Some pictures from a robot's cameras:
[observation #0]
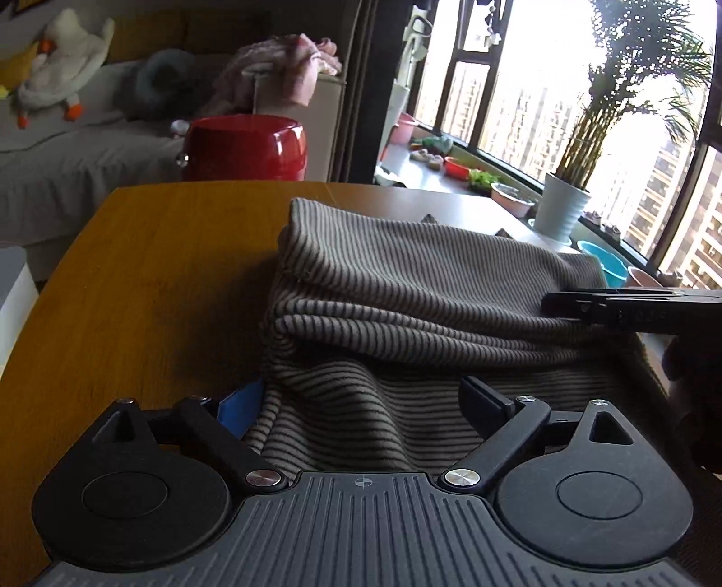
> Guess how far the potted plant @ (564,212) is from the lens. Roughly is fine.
It's roughly 1.6m from the lens.
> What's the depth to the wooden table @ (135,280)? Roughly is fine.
I'd say 0.2m.
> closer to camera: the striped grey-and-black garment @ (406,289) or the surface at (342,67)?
I'd say the striped grey-and-black garment @ (406,289).
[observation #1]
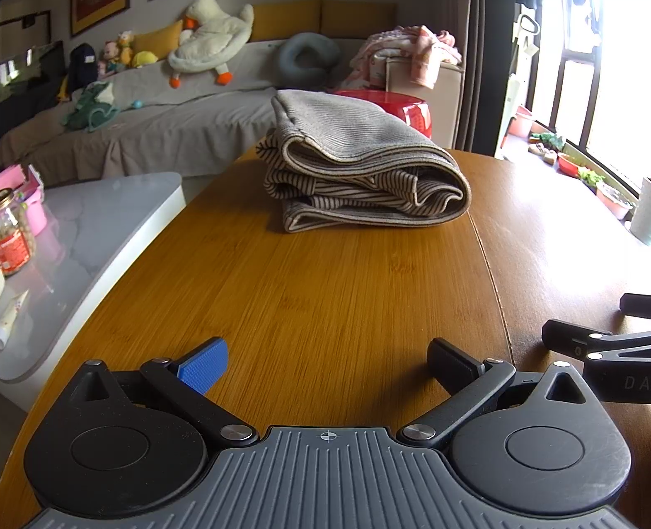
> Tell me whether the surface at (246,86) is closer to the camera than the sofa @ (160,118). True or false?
false
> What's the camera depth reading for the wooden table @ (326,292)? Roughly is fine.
0.2m.
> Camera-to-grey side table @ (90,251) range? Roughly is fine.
Depth: 0.4m.
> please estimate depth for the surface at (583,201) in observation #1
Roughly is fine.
0.3m from the camera.
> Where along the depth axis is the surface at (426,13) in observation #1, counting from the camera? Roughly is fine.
About 1.1m from the camera.
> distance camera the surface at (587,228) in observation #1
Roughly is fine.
That's 0.3m.
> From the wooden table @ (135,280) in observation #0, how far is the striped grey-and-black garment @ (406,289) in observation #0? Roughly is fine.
Estimated: 0.2m.
